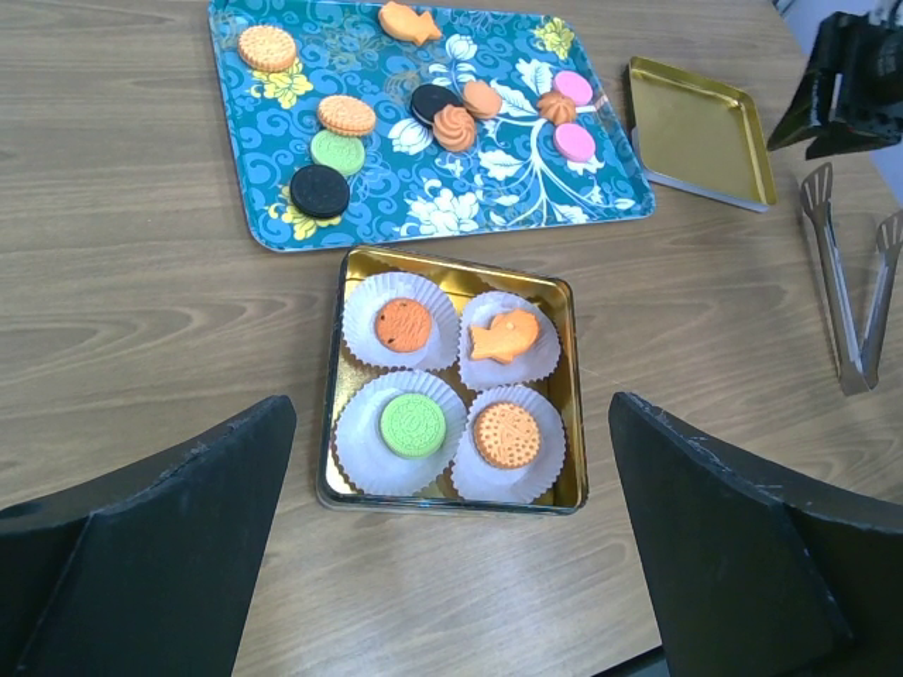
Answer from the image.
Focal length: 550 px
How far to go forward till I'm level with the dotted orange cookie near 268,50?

In the gripper's forward direction, the gap from the tips to the dotted orange cookie near 268,50 measures 16.1 inches.

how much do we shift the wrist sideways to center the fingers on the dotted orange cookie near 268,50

The side offset from the fingertips to the dotted orange cookie near 268,50 works out to 6.2 inches to the left.

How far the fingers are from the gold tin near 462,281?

Distance from the claw tips to the gold tin near 462,281 is estimated at 11.0 inches.

